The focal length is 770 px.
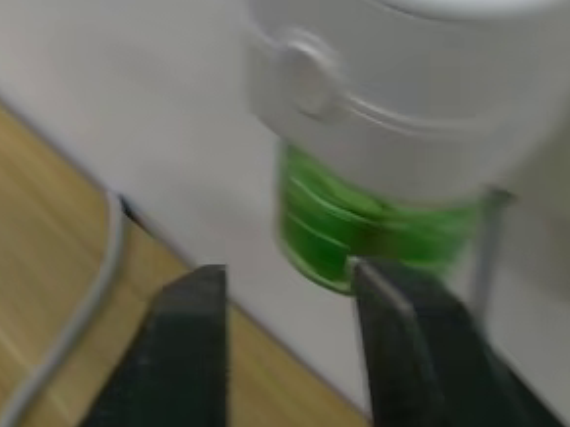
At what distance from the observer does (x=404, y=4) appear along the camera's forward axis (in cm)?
11.4

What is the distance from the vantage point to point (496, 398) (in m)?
0.072

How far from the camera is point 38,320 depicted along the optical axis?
39.5 cm

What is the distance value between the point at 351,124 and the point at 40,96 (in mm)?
407

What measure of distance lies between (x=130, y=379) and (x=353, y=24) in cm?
6.9

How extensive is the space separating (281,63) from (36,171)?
0.396 meters

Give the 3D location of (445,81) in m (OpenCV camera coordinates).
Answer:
(0.025, -0.020, 0.121)

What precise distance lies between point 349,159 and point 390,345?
0.201ft

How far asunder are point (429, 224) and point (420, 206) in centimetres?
1.8

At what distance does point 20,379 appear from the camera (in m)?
0.368

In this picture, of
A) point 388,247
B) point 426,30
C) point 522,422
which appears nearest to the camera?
point 522,422

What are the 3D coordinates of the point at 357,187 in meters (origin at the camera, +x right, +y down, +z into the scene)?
(0.013, -0.005, 0.143)

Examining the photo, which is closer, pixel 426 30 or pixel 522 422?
pixel 522 422

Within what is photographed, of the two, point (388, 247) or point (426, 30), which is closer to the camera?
point (426, 30)

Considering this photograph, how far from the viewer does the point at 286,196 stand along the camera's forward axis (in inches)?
6.83

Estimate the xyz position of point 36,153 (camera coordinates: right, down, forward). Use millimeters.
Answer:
(-170, -40, 510)

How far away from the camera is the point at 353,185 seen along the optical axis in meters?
0.143

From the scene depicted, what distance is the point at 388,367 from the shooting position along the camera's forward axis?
3.20 inches

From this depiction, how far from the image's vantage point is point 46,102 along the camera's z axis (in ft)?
1.620

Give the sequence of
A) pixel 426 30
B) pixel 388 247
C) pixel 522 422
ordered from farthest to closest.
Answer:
pixel 388 247, pixel 426 30, pixel 522 422

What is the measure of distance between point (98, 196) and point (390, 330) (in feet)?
1.353

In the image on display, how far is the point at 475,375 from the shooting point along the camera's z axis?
0.074 m
